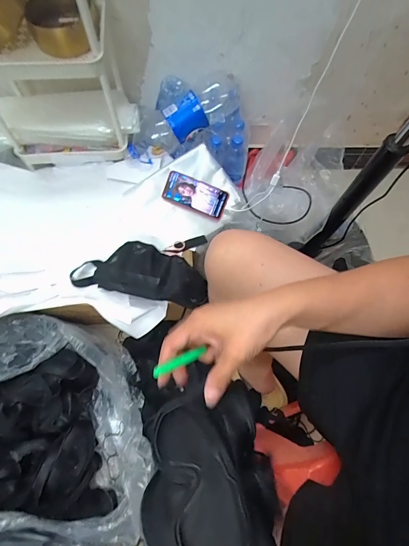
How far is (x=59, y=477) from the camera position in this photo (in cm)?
77.8

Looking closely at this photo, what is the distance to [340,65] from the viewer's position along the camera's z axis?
0.81 metres

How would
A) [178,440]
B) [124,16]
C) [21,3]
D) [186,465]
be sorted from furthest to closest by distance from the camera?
[124,16], [21,3], [178,440], [186,465]

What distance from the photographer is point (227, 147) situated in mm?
899

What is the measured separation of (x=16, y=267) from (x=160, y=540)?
2.419ft

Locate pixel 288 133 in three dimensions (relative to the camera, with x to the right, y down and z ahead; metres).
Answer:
(0.263, -0.437, 1.004)

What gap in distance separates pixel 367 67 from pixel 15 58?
0.87m

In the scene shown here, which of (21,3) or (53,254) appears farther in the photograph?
(53,254)

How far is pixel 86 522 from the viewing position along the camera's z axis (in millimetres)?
777

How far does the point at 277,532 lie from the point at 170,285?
1.524ft

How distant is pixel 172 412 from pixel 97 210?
2.312ft

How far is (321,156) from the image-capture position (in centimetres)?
87.0

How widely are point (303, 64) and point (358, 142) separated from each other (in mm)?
408

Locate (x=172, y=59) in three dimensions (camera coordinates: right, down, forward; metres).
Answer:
(-0.101, -0.684, 1.030)

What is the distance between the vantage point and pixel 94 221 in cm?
88.8

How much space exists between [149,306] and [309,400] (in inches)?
17.02

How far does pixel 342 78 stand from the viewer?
2.845 ft

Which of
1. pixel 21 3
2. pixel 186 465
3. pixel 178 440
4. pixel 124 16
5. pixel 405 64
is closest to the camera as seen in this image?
pixel 186 465

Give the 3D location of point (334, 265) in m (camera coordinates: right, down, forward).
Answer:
(0.423, -0.026, 1.046)

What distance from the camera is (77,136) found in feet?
2.79

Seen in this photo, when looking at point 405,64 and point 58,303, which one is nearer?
point 58,303

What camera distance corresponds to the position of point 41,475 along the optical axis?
749mm

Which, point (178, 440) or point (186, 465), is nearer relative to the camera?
point (186, 465)
